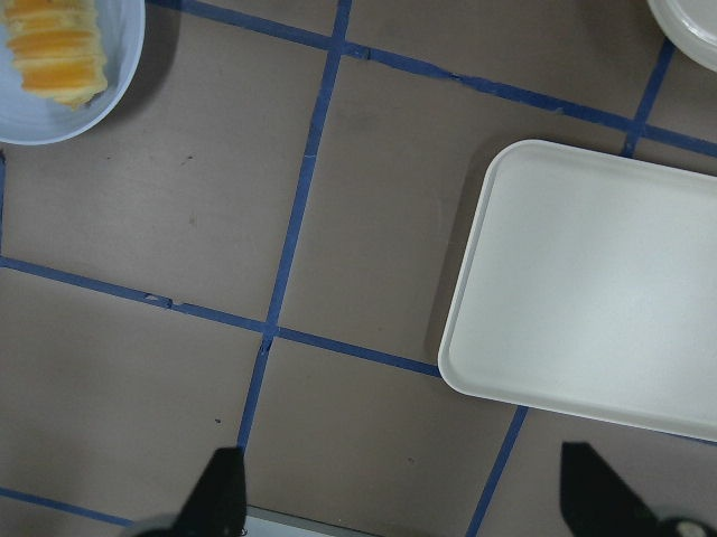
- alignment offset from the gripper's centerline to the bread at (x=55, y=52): Left 22.3 centimetres, then up 18.4 centimetres.
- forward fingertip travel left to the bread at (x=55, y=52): 21.7 centimetres.
